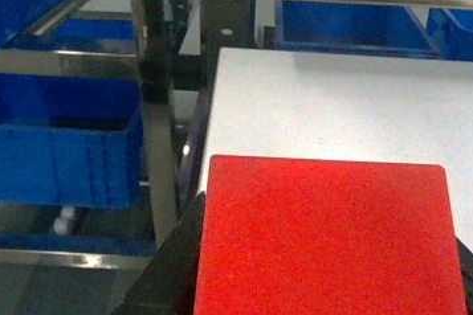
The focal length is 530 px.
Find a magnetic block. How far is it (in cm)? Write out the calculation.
Pixel: (329, 281)
Endpoints: (196, 278), (461, 278)
Size in the image = 461 - 196 = 265 px
True size ~ 3.5 cm
Distance from the camera = focal length * true size / size in the image = 530 * 3.5 / 265 = 7.0 cm
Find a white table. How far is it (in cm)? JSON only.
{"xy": [461, 123], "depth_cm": 47.3}
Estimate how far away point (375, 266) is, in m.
0.070
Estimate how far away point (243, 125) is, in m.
0.459
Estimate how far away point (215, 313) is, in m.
0.067
